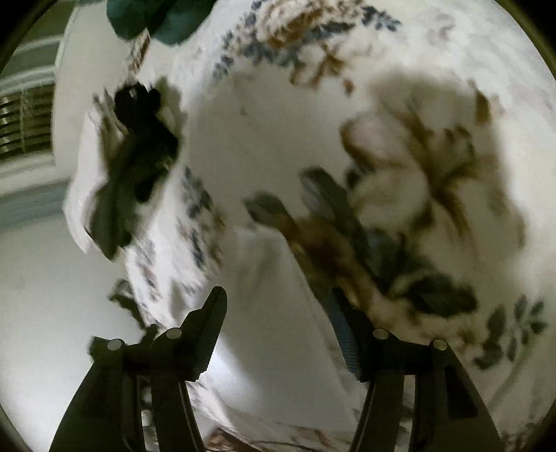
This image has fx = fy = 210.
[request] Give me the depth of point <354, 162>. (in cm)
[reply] Approx. 10.4 centimeters
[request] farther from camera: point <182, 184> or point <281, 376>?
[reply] Point <182, 184>
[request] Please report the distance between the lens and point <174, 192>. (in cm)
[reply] Approx. 25.0 centimeters
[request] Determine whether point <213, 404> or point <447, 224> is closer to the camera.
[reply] Point <447, 224>
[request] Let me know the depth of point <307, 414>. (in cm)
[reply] Approx. 15.0 centimeters
